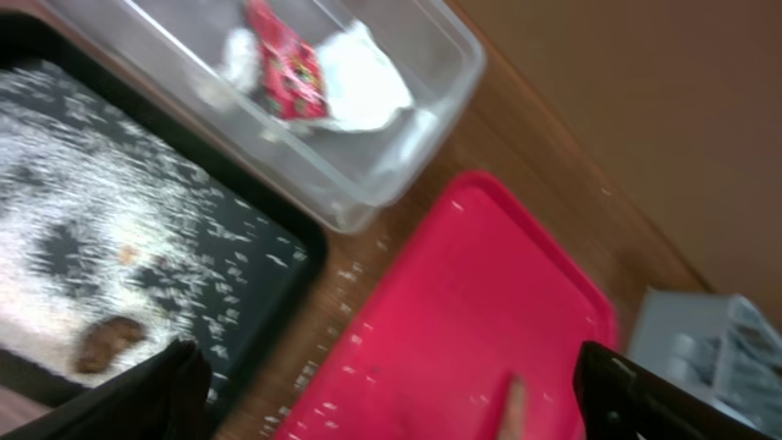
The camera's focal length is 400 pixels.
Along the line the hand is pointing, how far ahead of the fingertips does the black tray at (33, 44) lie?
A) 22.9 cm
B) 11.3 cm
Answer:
A
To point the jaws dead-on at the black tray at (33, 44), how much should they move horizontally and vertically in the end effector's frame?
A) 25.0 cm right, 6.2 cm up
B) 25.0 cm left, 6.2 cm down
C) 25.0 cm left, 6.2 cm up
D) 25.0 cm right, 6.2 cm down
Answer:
C
